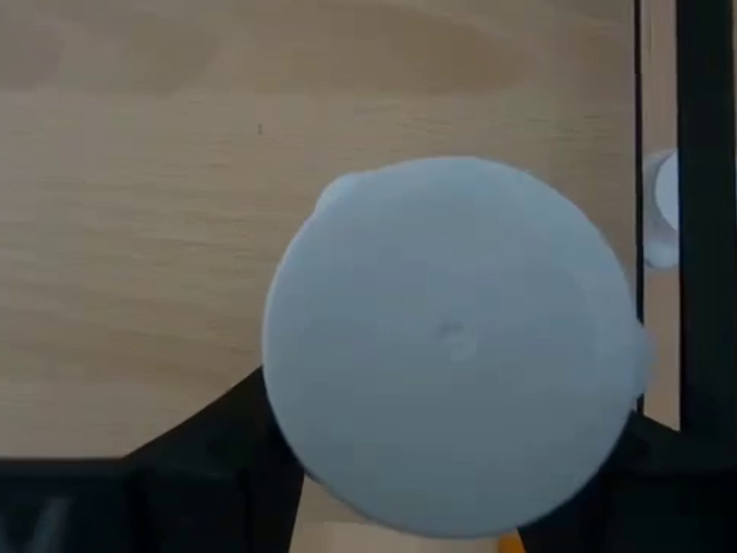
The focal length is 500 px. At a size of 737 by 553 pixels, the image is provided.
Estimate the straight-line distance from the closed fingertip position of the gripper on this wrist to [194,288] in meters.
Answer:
0.06

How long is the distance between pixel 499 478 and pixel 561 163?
10.4 centimetres

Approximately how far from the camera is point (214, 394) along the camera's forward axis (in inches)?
5.28

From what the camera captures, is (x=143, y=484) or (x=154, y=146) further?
(x=154, y=146)

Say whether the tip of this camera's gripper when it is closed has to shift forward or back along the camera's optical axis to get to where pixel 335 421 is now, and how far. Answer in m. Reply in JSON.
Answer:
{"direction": "back", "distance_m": 0.050}

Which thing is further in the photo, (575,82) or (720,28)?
(575,82)

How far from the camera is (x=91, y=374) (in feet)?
0.44

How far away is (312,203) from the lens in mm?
138

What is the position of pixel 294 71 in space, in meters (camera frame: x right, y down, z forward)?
(-0.021, -0.058, 0.141)

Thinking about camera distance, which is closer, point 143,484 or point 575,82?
point 143,484

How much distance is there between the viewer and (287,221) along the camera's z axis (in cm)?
13.7

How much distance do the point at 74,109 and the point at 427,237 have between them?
0.13 m

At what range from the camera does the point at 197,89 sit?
0.461ft

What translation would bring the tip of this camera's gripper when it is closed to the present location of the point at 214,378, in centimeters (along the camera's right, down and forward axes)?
(-5.0, 0.8, 2.5)

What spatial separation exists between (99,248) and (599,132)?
14.3 centimetres

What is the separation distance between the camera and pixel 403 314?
61mm

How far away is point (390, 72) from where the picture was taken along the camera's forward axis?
141 millimetres

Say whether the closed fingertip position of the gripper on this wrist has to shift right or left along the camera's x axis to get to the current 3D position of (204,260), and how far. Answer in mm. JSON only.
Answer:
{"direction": "left", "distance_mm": 53}

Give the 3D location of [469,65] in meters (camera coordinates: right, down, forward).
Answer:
(0.028, -0.060, 0.141)

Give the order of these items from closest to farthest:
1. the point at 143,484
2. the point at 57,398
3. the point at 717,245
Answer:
the point at 143,484
the point at 717,245
the point at 57,398

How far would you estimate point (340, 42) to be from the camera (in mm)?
142

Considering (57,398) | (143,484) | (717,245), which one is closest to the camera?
(143,484)

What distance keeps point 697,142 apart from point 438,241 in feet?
0.28

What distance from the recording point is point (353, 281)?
6.1 cm

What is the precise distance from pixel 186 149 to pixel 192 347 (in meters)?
0.06

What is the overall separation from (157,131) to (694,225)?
0.14m

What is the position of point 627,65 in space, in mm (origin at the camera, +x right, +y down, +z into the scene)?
(72, -59, 140)
